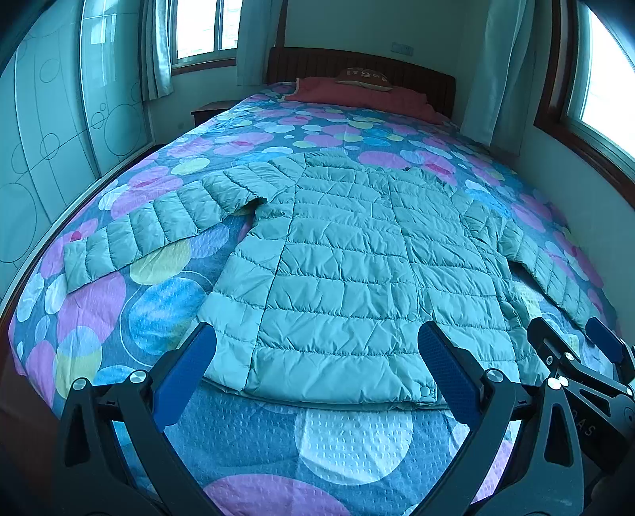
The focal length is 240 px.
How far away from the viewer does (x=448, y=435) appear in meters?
0.167

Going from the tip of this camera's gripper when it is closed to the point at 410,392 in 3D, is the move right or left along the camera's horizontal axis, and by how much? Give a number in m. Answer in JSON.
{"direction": "right", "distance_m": 0.084}

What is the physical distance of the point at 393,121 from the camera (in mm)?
1039

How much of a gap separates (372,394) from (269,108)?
1.237 metres

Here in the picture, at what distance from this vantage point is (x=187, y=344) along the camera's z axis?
0.083 meters

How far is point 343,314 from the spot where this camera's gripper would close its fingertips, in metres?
0.136

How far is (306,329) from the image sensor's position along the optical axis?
9.41 inches

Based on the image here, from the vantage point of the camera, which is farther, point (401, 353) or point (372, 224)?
point (372, 224)

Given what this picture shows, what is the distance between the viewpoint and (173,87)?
1.558m

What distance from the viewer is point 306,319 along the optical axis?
0.251m

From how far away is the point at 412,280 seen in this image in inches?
11.72

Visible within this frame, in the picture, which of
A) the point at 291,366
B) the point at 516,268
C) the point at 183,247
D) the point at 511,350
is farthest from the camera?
the point at 516,268

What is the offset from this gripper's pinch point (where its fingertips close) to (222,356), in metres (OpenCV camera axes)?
(-0.087, 0.056, 0.070)

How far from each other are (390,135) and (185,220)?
2.605 ft

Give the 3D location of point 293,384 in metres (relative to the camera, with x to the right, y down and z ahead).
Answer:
(-0.020, 0.108, 0.187)

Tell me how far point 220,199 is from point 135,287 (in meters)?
0.202

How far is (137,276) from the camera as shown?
0.283m

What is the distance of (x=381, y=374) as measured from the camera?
0.198 meters

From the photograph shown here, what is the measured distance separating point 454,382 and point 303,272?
24.1cm

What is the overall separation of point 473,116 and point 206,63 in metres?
2.059

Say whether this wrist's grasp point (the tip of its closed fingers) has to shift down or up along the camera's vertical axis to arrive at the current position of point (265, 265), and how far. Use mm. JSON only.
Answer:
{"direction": "up", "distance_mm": 25}

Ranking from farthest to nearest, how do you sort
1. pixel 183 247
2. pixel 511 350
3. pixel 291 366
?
pixel 183 247 → pixel 511 350 → pixel 291 366

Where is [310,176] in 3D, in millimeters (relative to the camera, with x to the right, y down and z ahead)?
(-14, -163, 480)

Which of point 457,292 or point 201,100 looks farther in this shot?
point 201,100

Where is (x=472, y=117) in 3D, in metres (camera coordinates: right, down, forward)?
(0.666, -0.600, 0.768)

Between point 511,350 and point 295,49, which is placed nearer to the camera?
point 511,350

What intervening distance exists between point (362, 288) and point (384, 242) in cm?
9.5
